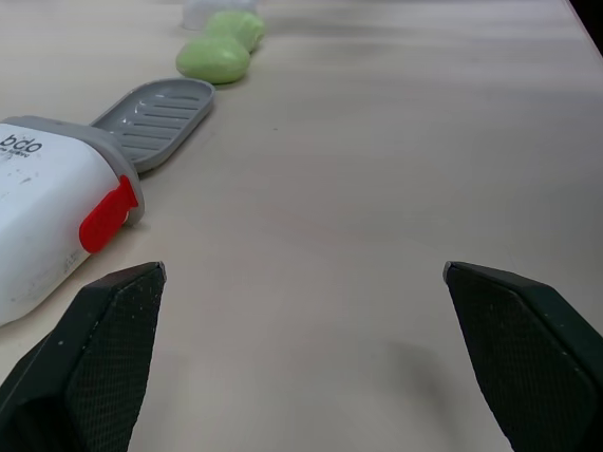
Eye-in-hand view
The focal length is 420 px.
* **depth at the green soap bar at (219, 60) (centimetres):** 26
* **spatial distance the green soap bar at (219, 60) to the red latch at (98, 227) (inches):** 6
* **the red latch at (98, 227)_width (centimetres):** 1
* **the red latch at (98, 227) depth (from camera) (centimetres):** 14
